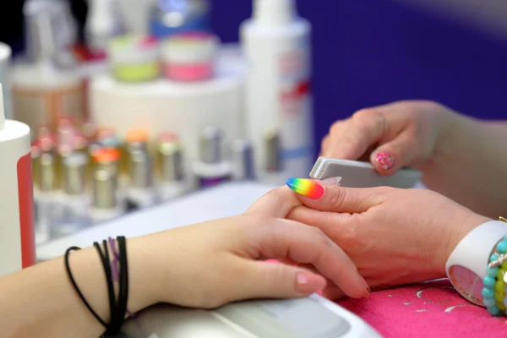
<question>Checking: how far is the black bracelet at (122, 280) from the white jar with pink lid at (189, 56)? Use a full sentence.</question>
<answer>The distance from the black bracelet at (122, 280) to the white jar with pink lid at (189, 56) is 19.0 inches.</answer>
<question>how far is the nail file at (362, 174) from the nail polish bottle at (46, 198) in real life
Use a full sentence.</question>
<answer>The nail polish bottle at (46, 198) and the nail file at (362, 174) sit about 14.0 inches from each other.</answer>
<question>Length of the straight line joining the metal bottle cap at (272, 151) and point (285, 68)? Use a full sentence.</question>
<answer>The straight-line distance between the metal bottle cap at (272, 151) and point (285, 68) is 3.4 inches.</answer>
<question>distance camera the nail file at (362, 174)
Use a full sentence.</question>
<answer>The nail file at (362, 174) appears at a camera distance of 30.1 inches.</answer>
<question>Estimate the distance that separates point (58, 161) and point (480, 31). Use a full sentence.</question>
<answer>Point (480, 31) lies at a distance from point (58, 161) of about 18.0 inches.</answer>
